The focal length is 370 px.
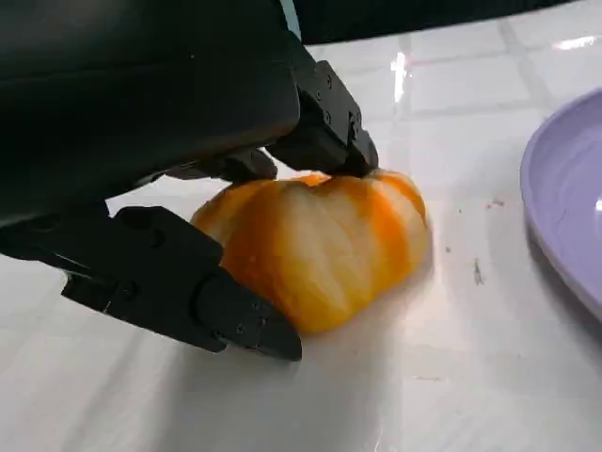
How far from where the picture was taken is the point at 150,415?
13.9cm

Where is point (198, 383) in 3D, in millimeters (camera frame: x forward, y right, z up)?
(145, -42, -62)

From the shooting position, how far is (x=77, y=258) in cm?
7.3

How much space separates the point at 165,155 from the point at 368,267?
0.315 ft

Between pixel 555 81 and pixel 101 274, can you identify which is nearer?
pixel 101 274

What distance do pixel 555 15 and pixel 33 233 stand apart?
42.8cm

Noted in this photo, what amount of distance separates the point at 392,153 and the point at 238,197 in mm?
121

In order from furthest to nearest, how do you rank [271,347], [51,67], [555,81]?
[555,81] → [271,347] → [51,67]

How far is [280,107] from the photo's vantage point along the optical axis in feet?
0.270

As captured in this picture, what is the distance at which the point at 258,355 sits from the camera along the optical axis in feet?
0.486

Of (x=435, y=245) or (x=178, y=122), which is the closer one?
(x=178, y=122)

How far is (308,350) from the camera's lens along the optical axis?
14.5 cm

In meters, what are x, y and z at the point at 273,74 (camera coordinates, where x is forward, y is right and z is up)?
(0.080, -0.007, 0.033)

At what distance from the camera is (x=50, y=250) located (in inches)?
2.73

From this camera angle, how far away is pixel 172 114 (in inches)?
2.53

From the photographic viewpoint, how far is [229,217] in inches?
5.61

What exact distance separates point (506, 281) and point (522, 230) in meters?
0.031

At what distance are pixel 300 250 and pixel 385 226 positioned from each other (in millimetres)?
36

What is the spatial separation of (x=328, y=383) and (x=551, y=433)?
69mm

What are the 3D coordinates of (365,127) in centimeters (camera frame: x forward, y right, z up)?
(26.0, 4.2, 7.0)

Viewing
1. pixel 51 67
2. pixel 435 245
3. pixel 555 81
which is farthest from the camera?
pixel 555 81

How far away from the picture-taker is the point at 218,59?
0.071 m

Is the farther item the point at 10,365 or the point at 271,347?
the point at 10,365
